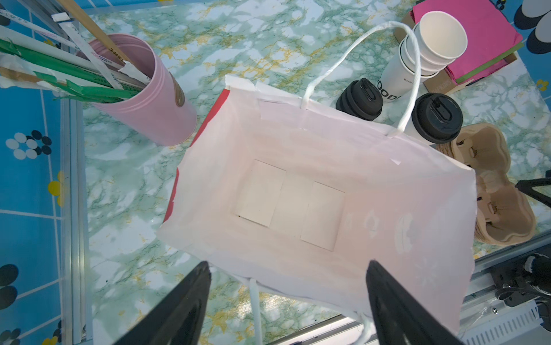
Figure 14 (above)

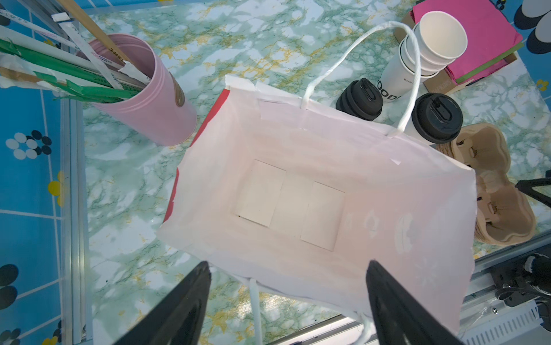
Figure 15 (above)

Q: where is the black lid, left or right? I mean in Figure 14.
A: right
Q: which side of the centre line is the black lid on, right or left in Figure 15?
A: right
